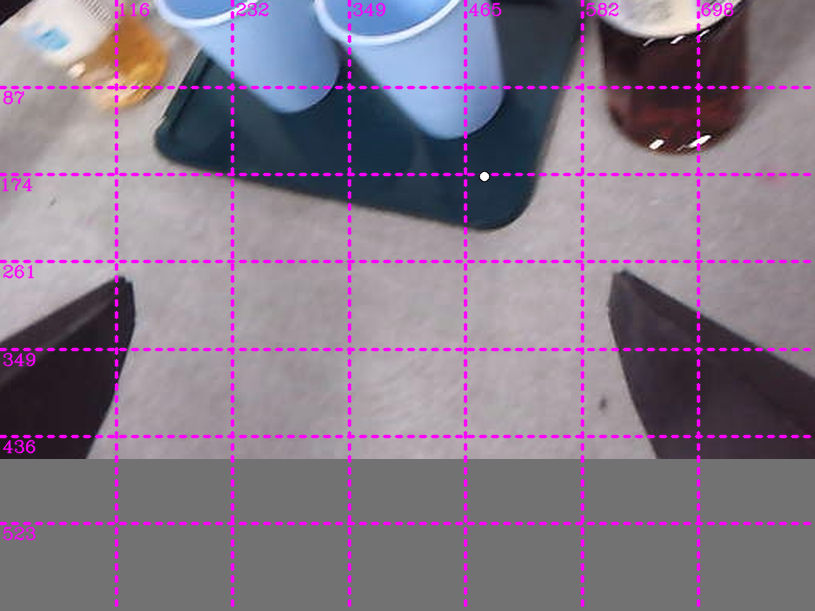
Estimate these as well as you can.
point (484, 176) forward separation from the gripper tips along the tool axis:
10 in
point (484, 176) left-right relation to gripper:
Right
